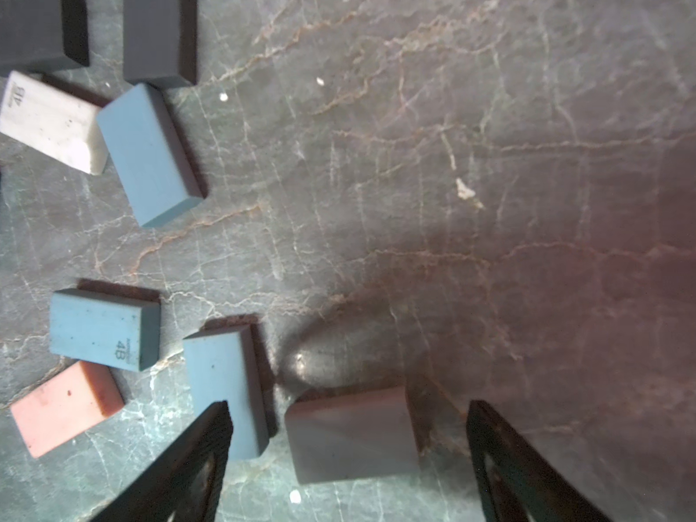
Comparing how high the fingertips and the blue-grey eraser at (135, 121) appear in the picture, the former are lower.
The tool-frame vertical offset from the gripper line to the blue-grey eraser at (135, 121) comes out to 3.1 inches up.
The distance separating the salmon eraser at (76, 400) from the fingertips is 4.6 inches.
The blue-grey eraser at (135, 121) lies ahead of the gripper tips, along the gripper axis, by 2.2 inches.
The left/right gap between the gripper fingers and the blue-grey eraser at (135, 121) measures 3.2 inches to the left.
